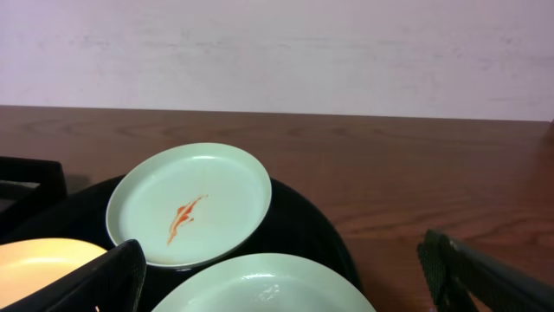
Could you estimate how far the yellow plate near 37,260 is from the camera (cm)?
I'd estimate 26.2 centimeters.
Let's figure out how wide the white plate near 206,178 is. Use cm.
Approximately 17.8 centimeters.
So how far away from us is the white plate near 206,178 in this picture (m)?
It's 0.361 meters away.
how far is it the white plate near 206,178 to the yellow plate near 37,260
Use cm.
That's roughly 18.2 centimeters.
